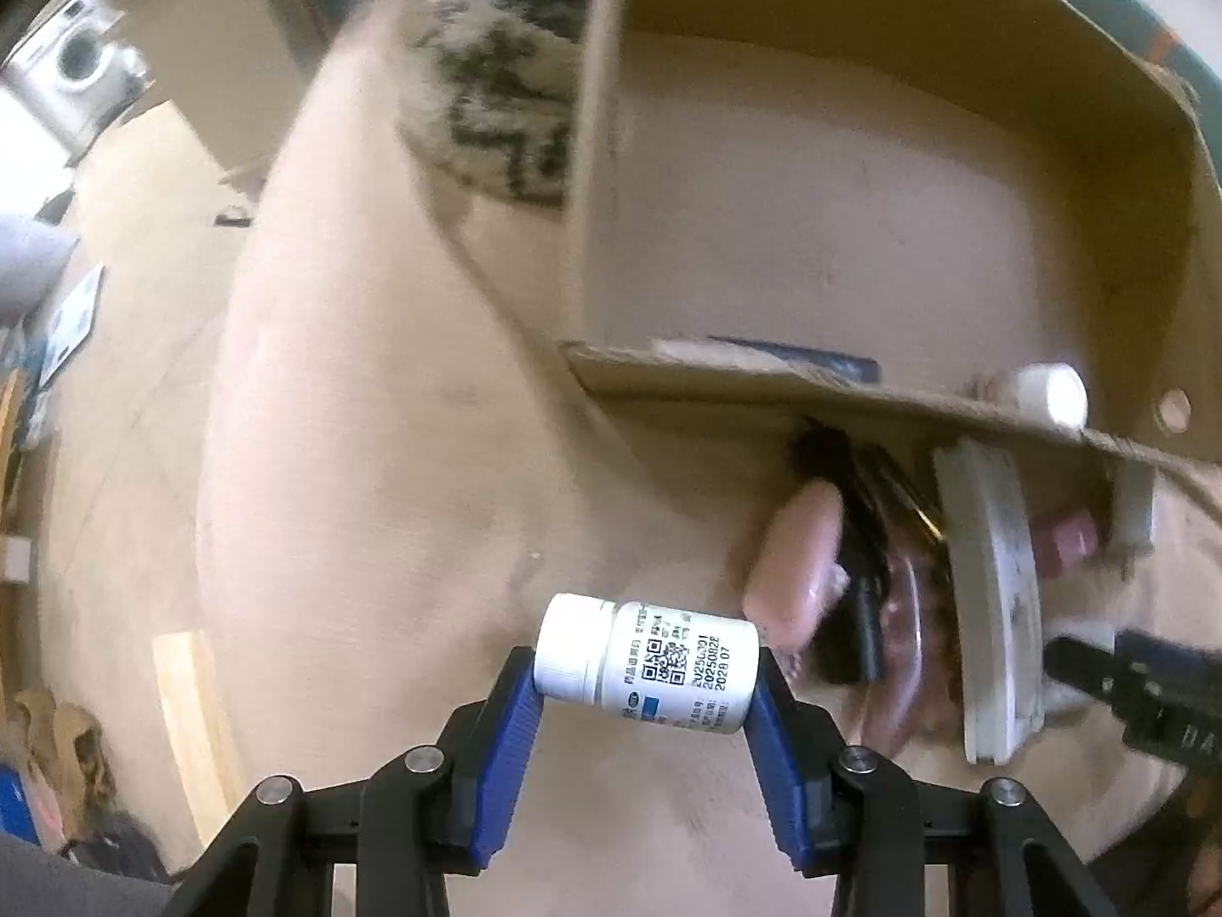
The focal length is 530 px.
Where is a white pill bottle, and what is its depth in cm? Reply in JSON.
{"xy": [648, 662], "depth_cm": 10.4}
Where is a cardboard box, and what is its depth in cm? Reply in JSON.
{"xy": [884, 151], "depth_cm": 18.0}
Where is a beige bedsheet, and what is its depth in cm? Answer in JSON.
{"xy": [412, 474], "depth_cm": 17.1}
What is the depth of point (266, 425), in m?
0.17
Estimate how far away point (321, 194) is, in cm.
19.0
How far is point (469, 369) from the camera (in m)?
0.18
